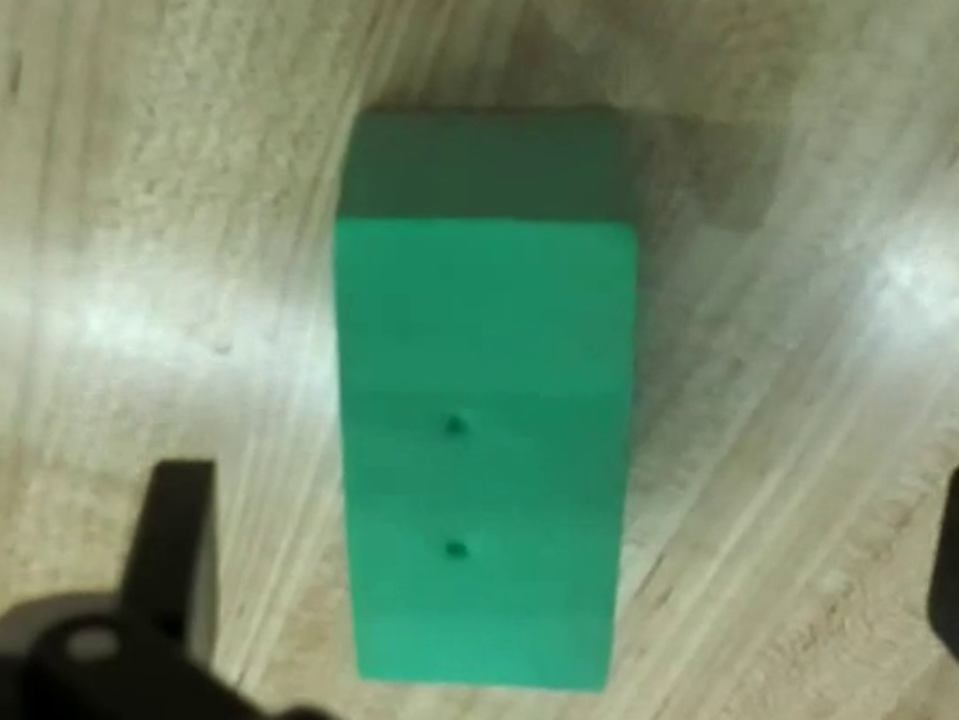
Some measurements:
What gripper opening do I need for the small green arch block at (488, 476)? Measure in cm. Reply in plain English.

About 3.7 cm across.

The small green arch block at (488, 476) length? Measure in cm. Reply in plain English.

Probably 8.2 cm.

